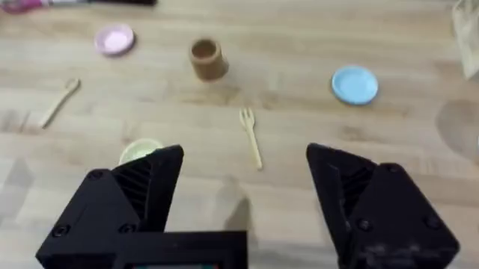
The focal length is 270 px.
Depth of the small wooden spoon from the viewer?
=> 51.4 cm.
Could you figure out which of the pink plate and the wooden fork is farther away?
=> The pink plate.
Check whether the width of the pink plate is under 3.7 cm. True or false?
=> False.
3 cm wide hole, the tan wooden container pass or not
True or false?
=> False.
